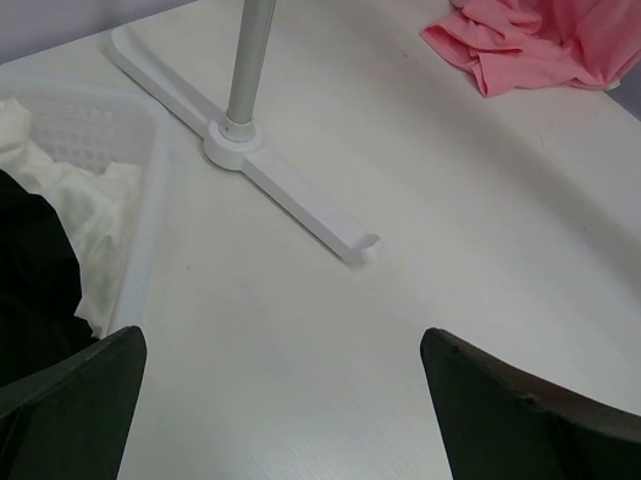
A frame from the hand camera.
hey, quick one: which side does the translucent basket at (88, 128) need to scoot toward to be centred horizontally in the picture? Right
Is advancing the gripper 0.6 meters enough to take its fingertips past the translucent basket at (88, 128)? Yes
